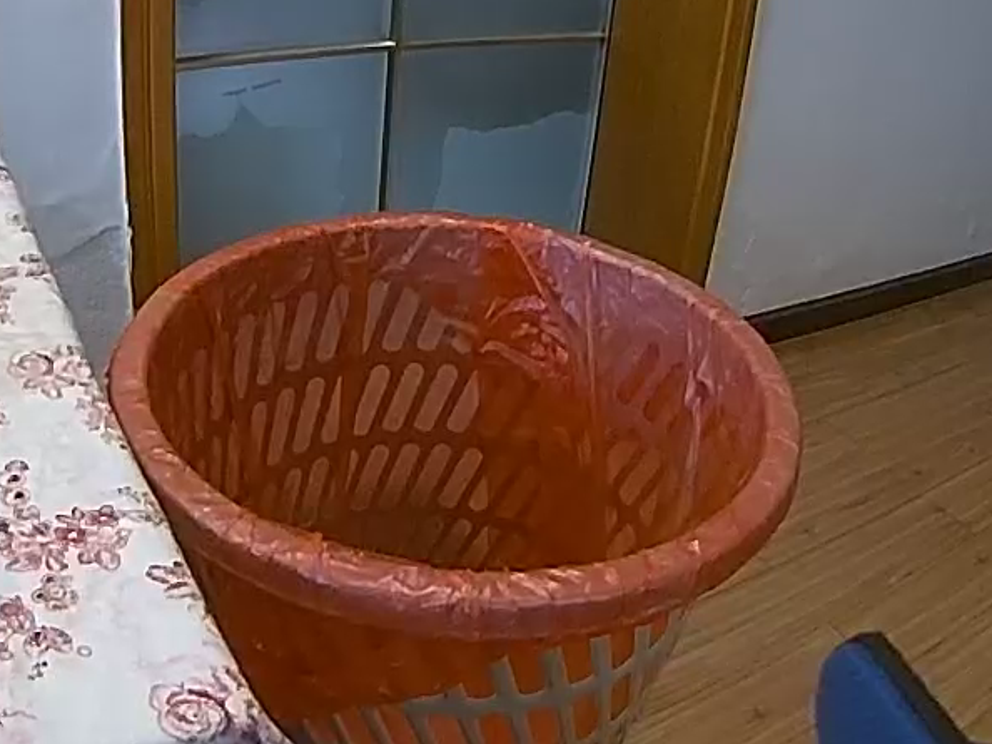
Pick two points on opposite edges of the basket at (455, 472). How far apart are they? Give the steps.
Real size ≈ 25.8 cm
Edge pixels: (149, 300), (669, 651)
Size in pixels = √((669 − 149)² + (651 − 300)²) = 627 px
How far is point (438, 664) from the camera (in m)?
0.327
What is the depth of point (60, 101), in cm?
112.3
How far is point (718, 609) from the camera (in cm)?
135.1
